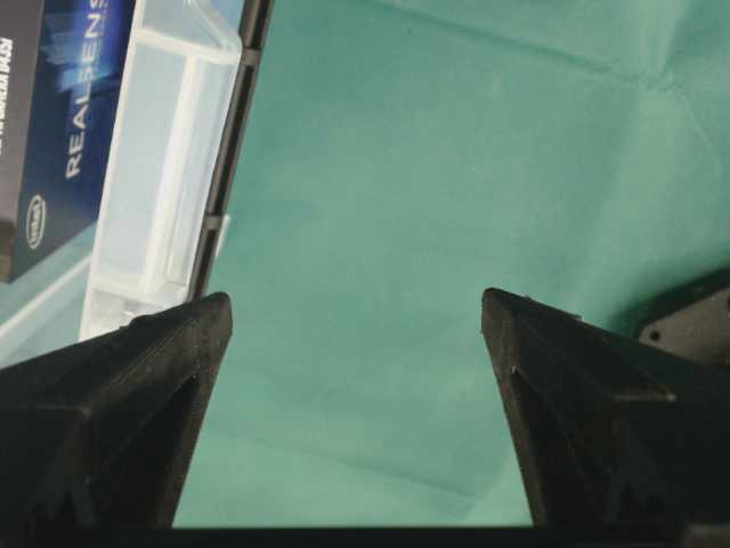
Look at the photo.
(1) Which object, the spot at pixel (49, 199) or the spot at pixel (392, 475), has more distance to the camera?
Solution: The spot at pixel (392, 475)
